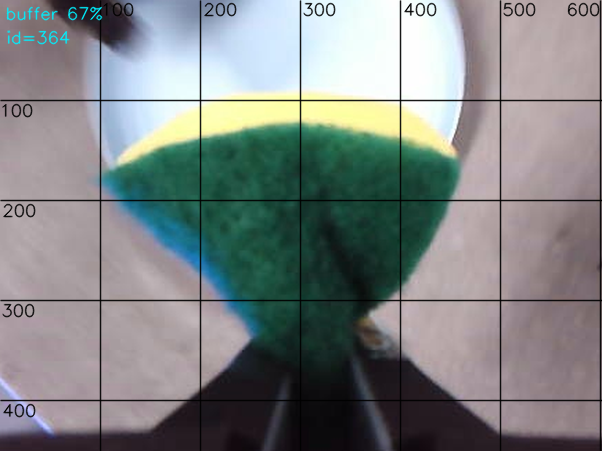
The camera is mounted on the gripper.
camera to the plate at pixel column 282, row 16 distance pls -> Estimated at 37.3cm.
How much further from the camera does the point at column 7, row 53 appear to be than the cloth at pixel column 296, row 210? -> By about 30.7cm.
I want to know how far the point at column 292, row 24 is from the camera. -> Approximately 37.1cm.
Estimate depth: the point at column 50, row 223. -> Somewhere near 37.5cm.
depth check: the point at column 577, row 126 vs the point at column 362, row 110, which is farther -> The point at column 577, row 126 is farther.
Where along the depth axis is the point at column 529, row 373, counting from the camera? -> About 31.6cm from the camera.
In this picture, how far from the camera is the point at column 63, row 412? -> 34.9cm, roughly.
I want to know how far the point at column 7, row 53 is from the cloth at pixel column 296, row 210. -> Looks like 37.5cm.
